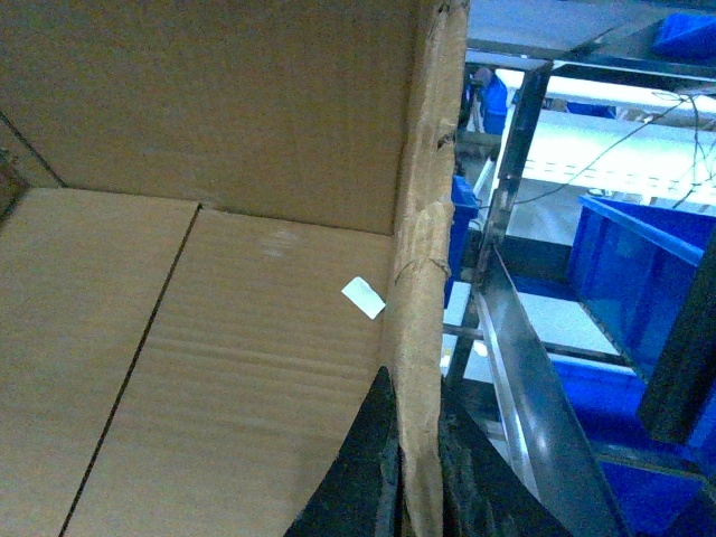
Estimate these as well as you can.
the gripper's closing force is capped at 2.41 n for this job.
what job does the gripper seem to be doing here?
it seems to be picking a small flat white item out of a box or putting it in.

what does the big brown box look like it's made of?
it looks like it's made of cardboard.

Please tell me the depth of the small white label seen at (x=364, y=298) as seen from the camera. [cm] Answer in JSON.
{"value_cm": 29.5}

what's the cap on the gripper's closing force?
the closing force is capped at 2.41 n.

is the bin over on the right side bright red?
no, the bin on the right is blue.

